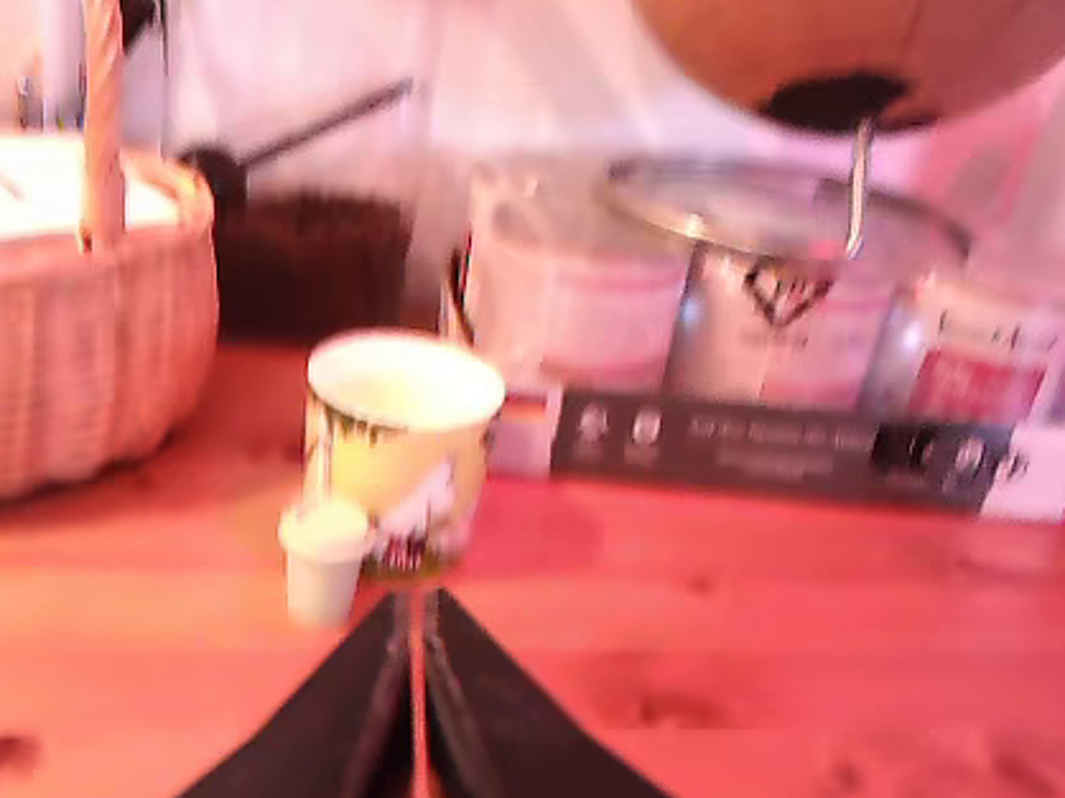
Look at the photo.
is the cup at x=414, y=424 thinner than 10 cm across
Yes.
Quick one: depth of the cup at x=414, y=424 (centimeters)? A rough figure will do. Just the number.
44
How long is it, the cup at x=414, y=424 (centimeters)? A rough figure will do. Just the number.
11
